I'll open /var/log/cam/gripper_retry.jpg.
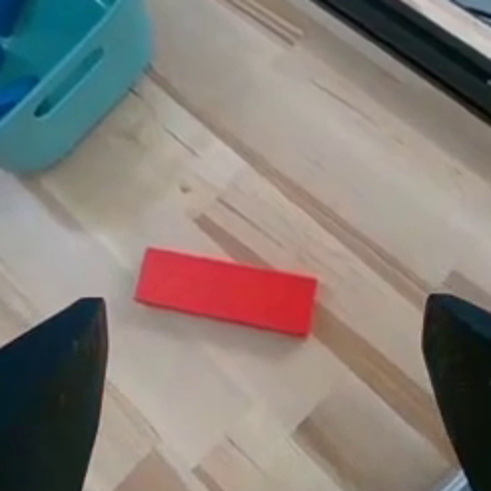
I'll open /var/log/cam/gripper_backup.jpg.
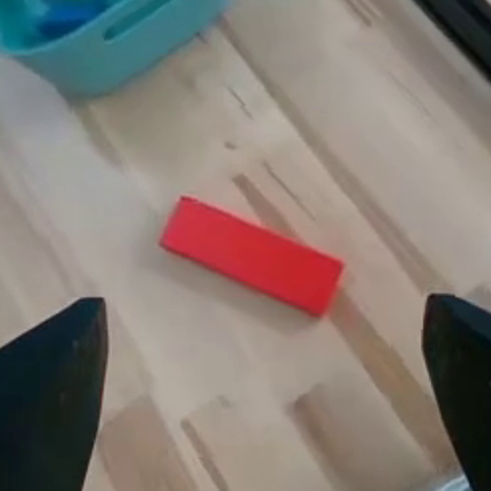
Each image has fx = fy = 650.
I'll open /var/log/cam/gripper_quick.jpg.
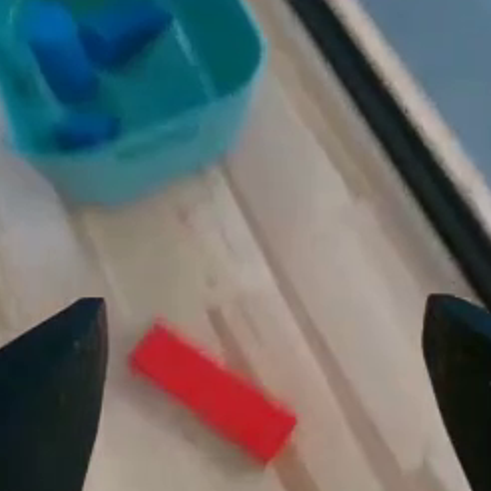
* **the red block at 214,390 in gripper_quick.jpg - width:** 3.0 centimetres
